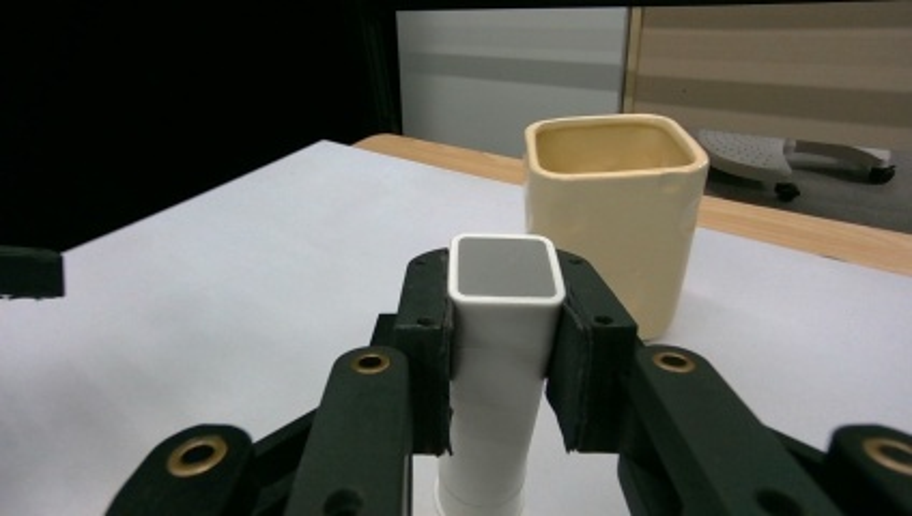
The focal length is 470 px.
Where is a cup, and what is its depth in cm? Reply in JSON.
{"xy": [635, 220], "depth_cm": 21.5}
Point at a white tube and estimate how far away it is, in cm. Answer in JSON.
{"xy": [497, 428], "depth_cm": 10.2}
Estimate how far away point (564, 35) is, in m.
1.364
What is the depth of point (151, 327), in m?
0.328
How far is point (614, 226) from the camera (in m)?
0.218
